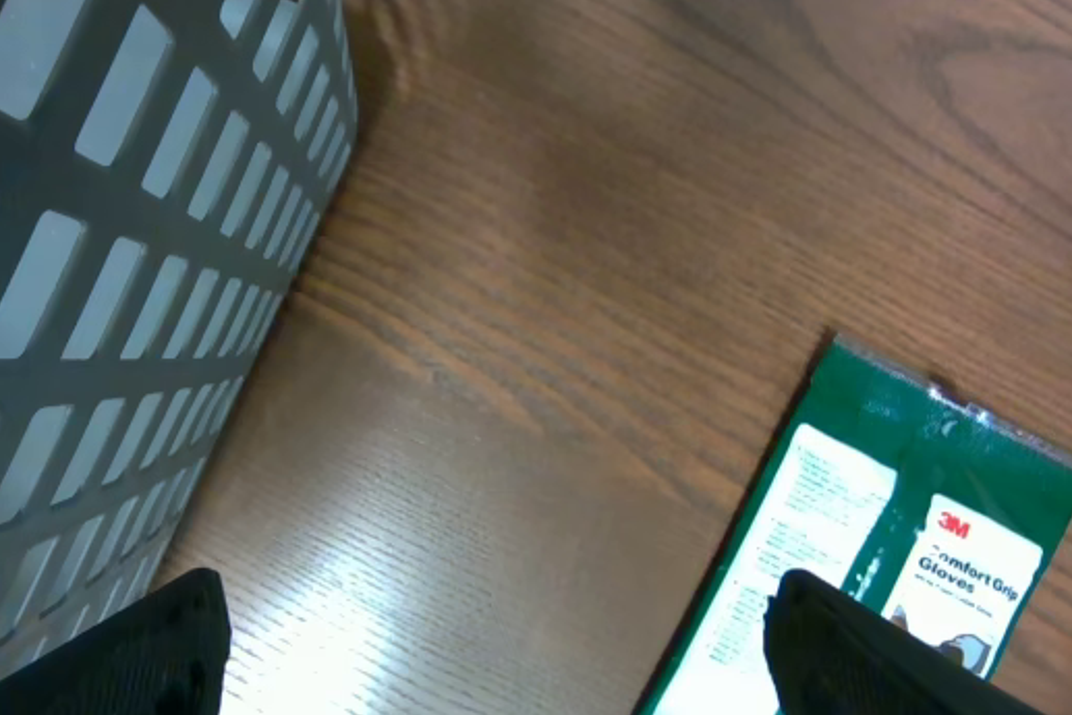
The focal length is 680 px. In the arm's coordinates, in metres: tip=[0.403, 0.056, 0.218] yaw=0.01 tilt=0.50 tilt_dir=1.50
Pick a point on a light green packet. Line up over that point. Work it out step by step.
Light green packet: at (913, 500)
Going straight down, the gripper lands at: (474, 458)
Gap right in the picture ≈ 0.206 m
Gap up in the picture ≈ -0.018 m
Picture right, in the arm's axes = (cos(yaw), sin(yaw)) = (cos(0.01), sin(0.01)) = (1.000, 0.010)
Picture up, in the arm's axes = (-sin(yaw), cos(yaw)) = (-0.010, 1.000)
Move = gap right × picture right + gap up × picture up = 0.206 × (1.000, 0.010) + (-0.018) × (-0.010, 1.000) = (0.206, -0.016) m
Target = tip + move = (0.403, 0.056) + (0.206, -0.016) = (0.609, 0.040) m
Length of the move = √(0.206² + (-0.016)²) = 0.207 m
Already lined up (within 0.02 m)? 0.207 ≥ 0.02, so no
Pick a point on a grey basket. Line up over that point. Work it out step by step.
Grey basket: at (92, 139)
Going straight down, the gripper lands at: (474, 458)
Gap right in the picture ≈ -0.065 m
Gap up in the picture ≈ 0.071 m
Picture right, in the arm's axes = (cos(yaw), sin(yaw)) = (cos(0.01), sin(0.01)) = (1.000, 0.010)
Picture up, in the arm's axes = (-sin(yaw), cos(yaw)) = (-0.010, 1.000)
Move = gap right × picture right + gap up × picture up = -0.065 × (1.000, 0.010) + 0.071 × (-0.010, 1.000) = (-0.066, 0.070) m
Target = tip + move = (0.403, 0.056) + (-0.066, 0.070) = (0.337, 0.126) m
Length of the move = √((-0.066)² + 0.070²) = 0.096 m
Already lined up (within 0.02 m)? 0.096 ≥ 0.02, so no
